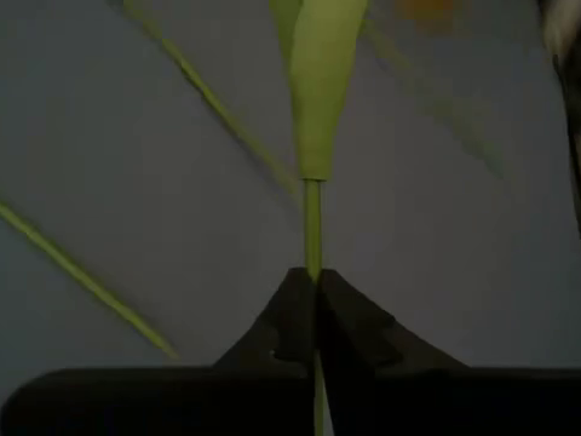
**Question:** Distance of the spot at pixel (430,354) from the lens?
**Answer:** It's roughly 6.2 centimetres from the lens.

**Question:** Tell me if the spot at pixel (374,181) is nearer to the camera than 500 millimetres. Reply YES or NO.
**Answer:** YES

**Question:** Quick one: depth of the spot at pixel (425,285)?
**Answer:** Close to 24.0 centimetres.

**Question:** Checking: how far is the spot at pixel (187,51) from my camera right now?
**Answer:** Looks like 25.1 centimetres.

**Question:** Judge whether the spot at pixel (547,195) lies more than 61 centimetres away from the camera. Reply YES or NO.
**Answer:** NO

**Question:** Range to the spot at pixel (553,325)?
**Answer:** 25.6 centimetres.

